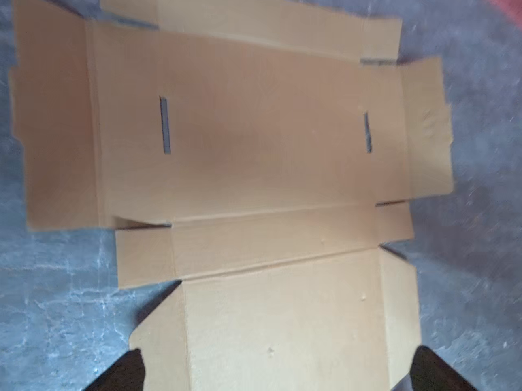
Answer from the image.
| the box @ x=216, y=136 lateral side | left |
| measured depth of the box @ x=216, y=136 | 223 mm |
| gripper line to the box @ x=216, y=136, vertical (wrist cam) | 37 mm up |
